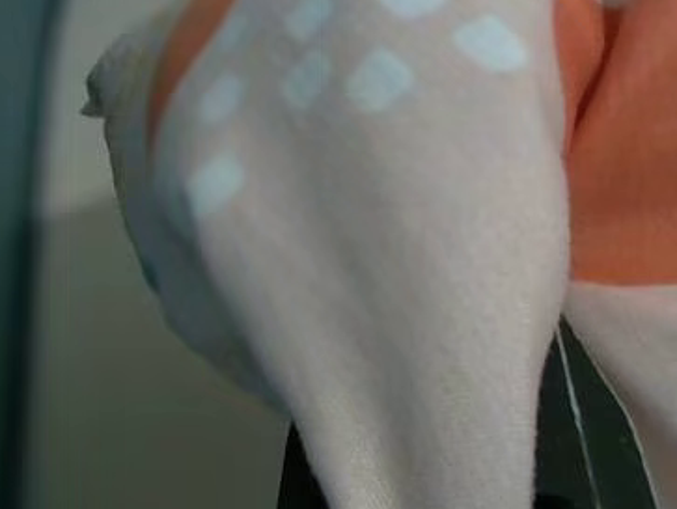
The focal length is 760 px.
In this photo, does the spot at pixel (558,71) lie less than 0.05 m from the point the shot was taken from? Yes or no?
no
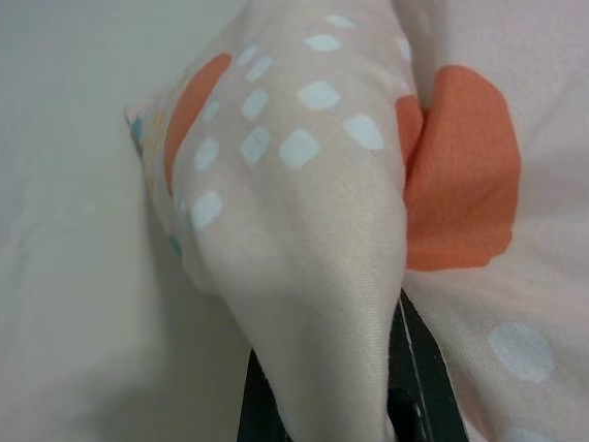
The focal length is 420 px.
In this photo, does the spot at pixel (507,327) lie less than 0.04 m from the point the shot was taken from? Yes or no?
no
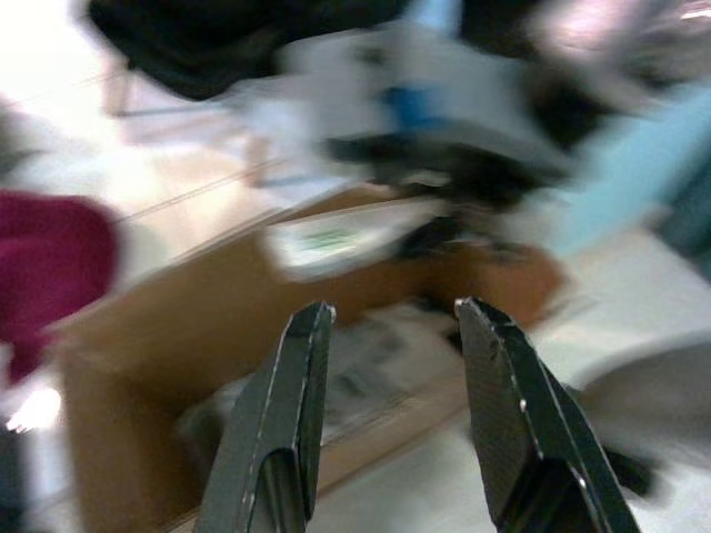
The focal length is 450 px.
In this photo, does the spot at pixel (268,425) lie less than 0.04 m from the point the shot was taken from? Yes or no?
no
